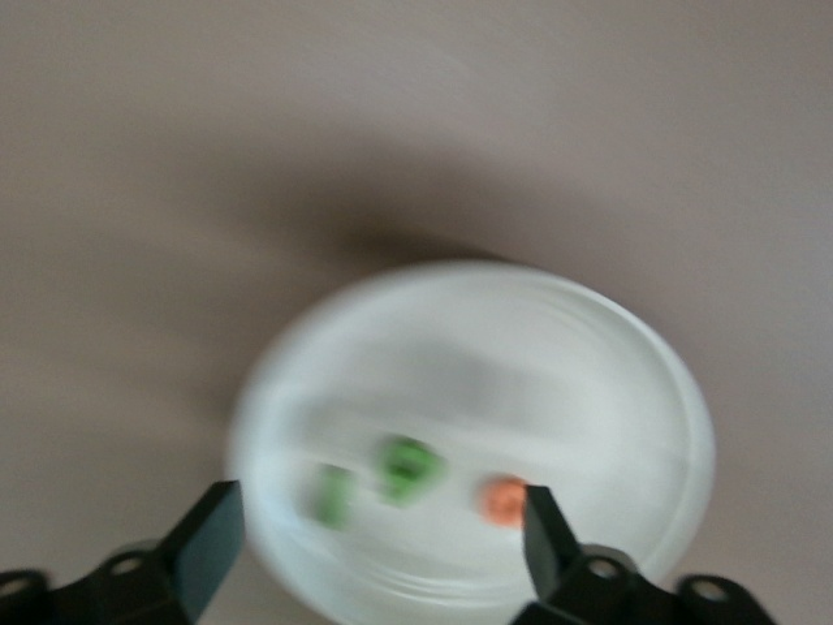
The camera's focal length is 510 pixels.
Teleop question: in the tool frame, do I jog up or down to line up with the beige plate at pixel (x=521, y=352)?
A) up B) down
A) up
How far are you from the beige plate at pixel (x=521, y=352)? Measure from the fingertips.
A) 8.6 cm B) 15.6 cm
A) 8.6 cm
